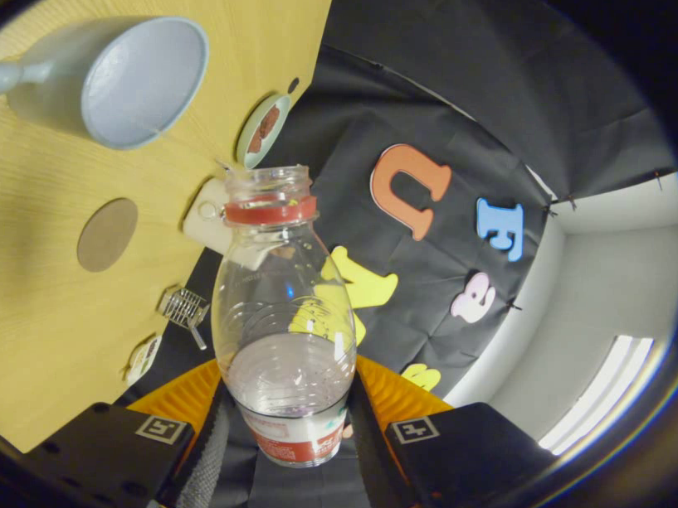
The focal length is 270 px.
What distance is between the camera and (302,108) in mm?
791

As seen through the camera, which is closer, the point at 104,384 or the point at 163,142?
the point at 163,142

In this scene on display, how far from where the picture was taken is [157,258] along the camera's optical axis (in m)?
0.453

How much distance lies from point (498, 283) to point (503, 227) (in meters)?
0.309

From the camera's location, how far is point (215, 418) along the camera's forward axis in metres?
0.077

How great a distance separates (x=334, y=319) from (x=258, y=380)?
4.1cm

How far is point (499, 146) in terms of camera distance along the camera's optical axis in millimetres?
1021

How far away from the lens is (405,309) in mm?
1008

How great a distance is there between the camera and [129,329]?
1.469ft

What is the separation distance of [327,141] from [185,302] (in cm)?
70.3

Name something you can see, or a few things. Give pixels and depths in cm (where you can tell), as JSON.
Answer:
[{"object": "clear plastic bottle", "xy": [282, 308]}, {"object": "small packet", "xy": [143, 358]}, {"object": "small round dish", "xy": [263, 130]}, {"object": "wooden worktop", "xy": [0, 292]}, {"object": "cream-coloured block", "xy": [209, 217], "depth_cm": 41.8}, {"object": "little wire basket", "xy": [184, 306]}]

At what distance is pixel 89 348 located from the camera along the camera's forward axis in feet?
1.018

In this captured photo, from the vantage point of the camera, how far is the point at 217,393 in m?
0.094

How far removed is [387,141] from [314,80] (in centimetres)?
37.1

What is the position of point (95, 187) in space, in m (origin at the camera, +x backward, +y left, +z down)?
(-0.212, 0.278, -0.091)

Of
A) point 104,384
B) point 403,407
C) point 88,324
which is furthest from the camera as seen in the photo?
point 104,384

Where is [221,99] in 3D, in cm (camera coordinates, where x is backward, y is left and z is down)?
(-36.9, 18.9, -31.5)

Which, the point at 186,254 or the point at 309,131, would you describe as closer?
the point at 186,254
